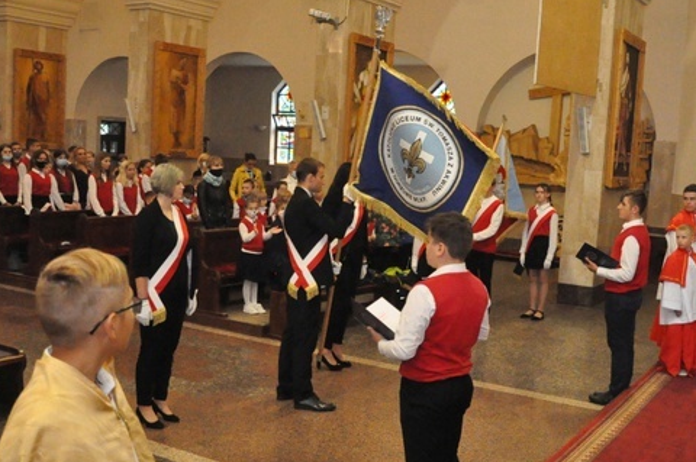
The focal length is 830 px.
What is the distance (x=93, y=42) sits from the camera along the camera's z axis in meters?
22.3

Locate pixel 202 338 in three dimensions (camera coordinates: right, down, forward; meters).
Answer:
(-1.45, 1.07, 8.23)

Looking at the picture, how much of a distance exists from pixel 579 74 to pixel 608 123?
0.97 metres

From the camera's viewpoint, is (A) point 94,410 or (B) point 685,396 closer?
(A) point 94,410

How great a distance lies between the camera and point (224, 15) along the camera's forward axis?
2058cm

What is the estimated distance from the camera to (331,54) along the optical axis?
1134 centimetres

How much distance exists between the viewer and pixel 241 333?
8.51m

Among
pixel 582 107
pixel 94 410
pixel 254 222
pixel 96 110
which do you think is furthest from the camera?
pixel 96 110

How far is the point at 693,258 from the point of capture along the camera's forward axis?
7.11 m

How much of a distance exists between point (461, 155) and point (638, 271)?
1812 mm

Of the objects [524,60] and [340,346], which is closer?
[340,346]

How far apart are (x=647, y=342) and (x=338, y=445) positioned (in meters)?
4.90

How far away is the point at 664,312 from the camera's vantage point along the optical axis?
23.5ft

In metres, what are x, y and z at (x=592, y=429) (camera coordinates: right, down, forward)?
(1.70, 1.38, 5.72)

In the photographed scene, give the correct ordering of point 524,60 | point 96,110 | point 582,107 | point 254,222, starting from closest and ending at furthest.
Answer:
point 254,222 < point 582,107 < point 524,60 < point 96,110

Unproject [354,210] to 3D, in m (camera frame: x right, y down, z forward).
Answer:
(0.05, -0.15, 6.35)

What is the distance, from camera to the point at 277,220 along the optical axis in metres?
9.48

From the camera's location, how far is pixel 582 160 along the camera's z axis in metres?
11.1

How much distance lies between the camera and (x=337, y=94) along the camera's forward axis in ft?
37.4

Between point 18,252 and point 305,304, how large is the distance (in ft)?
25.6

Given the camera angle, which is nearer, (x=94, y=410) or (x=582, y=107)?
(x=94, y=410)

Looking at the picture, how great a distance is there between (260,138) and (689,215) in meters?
18.3

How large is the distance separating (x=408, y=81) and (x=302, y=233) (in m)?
1.34
